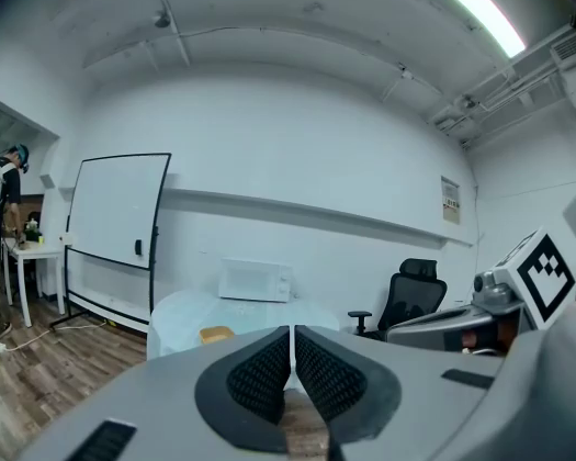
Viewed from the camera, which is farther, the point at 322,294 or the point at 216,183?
the point at 322,294

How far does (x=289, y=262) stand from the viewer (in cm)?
137.4

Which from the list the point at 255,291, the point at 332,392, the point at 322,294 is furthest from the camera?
the point at 322,294

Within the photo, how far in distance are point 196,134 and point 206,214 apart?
0.723 m

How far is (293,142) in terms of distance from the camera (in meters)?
1.341

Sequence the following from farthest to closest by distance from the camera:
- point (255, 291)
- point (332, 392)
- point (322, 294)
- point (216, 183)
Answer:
point (322, 294) → point (216, 183) → point (255, 291) → point (332, 392)

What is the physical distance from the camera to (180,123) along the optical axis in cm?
125.0

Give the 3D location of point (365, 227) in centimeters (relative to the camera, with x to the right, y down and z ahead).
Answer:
(72.8, -3.4, 147.2)

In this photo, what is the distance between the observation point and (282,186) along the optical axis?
4.234 ft

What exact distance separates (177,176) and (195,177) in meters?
0.175

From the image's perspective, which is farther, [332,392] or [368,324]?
[368,324]

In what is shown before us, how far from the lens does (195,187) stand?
1217 millimetres

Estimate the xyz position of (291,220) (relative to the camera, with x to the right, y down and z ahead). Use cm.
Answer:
(2.8, -9.0, 140.8)

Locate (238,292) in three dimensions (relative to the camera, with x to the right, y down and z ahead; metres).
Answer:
(-0.305, 0.379, 0.951)

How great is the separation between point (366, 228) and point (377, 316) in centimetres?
90.3

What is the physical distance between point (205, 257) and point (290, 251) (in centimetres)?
72.5

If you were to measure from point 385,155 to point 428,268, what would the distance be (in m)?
1.121

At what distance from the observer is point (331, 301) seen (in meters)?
1.384

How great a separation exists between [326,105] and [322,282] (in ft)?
5.531

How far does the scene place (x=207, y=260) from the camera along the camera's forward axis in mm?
1312

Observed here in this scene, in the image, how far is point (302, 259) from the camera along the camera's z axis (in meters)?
1.387

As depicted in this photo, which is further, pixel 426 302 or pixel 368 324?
pixel 368 324

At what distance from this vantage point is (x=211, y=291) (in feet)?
3.407
